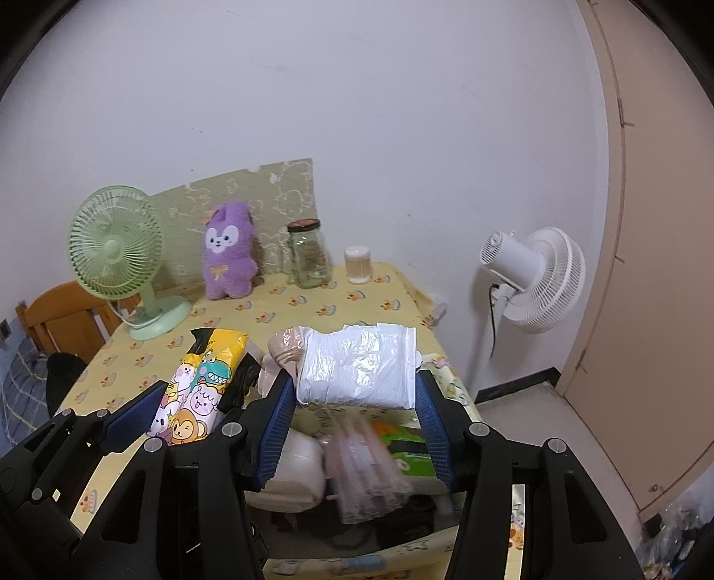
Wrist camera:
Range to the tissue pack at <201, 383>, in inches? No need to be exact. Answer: approximately 4 in
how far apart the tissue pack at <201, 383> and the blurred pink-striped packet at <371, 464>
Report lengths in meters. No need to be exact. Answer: approximately 0.12 m
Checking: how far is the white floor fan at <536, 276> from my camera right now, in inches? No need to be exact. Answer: approximately 22 in
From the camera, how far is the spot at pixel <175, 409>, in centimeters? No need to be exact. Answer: approximately 11 cm
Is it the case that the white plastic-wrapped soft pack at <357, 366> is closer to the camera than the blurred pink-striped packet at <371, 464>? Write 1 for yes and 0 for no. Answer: 1
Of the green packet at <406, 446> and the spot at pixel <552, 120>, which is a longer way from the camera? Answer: the spot at pixel <552, 120>
